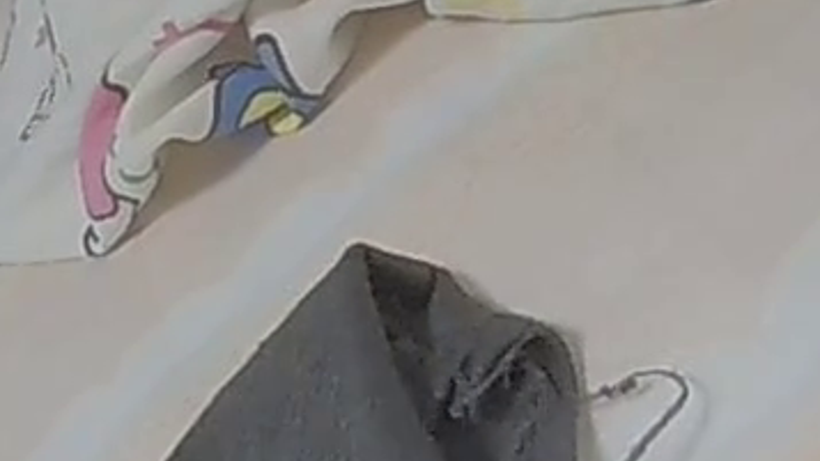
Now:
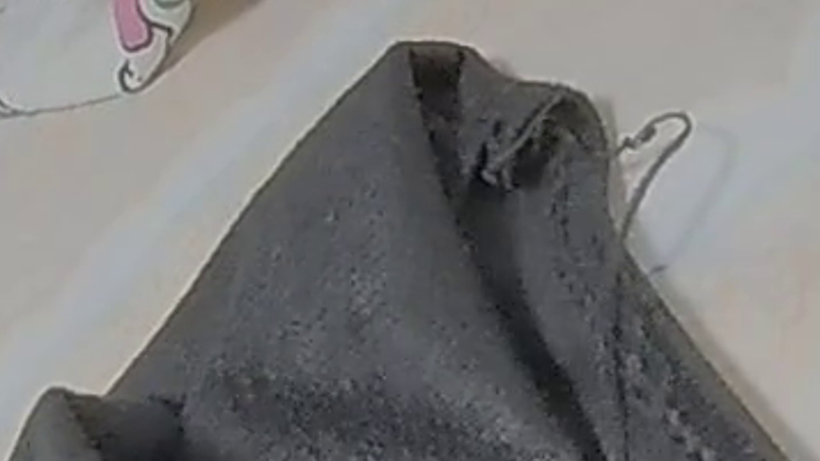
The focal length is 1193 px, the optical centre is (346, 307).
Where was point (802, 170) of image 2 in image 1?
[773, 432]
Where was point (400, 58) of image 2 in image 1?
[366, 265]
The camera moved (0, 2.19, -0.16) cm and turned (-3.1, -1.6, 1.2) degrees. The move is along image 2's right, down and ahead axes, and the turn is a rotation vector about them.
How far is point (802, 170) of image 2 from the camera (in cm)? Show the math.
Same point in image 1: (773, 432)
Lens distortion: too large to triangulate
Depth by eye ≈ 13.3 cm
